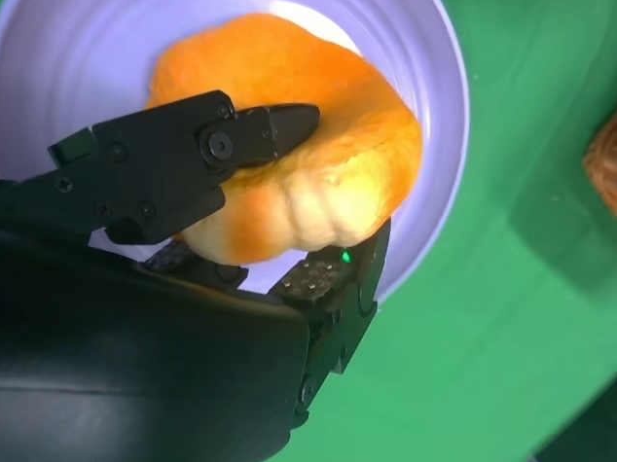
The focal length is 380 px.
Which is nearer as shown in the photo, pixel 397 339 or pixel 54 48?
pixel 54 48

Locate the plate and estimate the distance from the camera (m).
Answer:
(425,86), 0.174 m

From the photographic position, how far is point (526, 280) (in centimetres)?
27.1

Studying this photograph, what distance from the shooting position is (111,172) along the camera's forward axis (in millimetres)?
67

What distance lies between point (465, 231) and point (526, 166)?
2.10 inches

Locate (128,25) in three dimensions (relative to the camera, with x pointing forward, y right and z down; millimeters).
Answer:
(138, -66, -76)

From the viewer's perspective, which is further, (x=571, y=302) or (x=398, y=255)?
(x=571, y=302)

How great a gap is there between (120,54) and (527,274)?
27.9 centimetres

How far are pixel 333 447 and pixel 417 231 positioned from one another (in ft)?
0.628

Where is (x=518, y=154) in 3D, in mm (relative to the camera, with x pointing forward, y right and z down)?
(221, 124, -46)

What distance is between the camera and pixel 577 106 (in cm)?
21.9

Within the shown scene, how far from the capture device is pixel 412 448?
12.51 inches

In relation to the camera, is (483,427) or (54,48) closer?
(54,48)

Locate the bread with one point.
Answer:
[318,163]

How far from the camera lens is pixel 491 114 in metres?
0.205

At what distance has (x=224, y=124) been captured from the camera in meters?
0.081

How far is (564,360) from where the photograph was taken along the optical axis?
1.087 feet

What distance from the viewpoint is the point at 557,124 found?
0.220 metres

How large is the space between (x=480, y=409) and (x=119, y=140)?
35.8 centimetres
